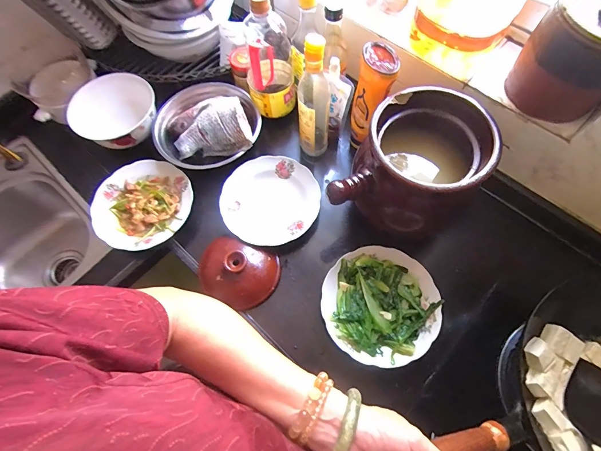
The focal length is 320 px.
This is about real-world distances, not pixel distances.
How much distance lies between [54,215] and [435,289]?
3.209 ft

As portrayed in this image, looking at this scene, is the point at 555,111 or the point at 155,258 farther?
the point at 155,258

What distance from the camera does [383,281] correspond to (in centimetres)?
57.4

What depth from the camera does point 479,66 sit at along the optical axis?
0.577 meters

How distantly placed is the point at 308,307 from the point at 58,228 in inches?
30.35

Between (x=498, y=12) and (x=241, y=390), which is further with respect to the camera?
(x=498, y=12)

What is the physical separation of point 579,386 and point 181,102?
0.901m

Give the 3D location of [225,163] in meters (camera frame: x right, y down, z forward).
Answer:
(-0.156, -0.128, 0.669)

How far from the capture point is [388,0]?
617 millimetres

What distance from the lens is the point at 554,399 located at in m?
0.459

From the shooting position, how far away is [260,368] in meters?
0.341

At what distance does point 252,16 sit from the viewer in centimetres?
57.6

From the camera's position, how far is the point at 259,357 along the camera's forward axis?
0.347 m

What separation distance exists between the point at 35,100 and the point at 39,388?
2.694 feet

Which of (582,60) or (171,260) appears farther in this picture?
(171,260)

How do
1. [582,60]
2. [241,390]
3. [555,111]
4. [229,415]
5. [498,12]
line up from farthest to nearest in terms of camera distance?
1. [498,12]
2. [555,111]
3. [582,60]
4. [241,390]
5. [229,415]

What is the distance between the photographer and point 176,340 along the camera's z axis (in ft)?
1.119

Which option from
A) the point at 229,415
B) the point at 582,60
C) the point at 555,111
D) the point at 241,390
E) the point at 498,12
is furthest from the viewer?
the point at 498,12

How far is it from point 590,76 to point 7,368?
73.4cm

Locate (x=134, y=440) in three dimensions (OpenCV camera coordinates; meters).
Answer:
(-0.084, 0.108, 0.162)

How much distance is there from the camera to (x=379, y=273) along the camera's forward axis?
0.578 metres

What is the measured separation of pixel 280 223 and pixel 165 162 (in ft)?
0.925

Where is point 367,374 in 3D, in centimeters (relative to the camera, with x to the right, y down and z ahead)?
(11.7, 26.0, 56.1)
